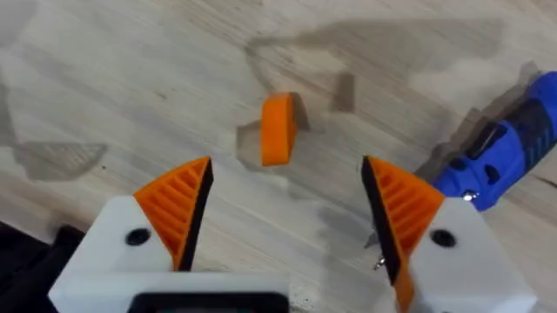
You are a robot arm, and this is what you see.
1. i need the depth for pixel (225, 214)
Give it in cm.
I'd say 34.6 centimeters.
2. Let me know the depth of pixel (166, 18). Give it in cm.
Around 29.1 centimeters.
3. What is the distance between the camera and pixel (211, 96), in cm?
It's roughly 30.8 centimeters from the lens.
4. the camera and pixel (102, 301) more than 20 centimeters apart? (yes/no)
No
